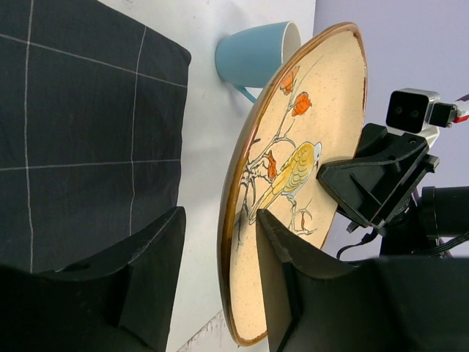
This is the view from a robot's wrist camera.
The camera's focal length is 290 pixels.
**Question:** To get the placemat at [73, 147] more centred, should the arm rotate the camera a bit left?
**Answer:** Yes.

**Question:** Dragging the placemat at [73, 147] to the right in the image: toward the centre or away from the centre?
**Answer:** Toward the centre.

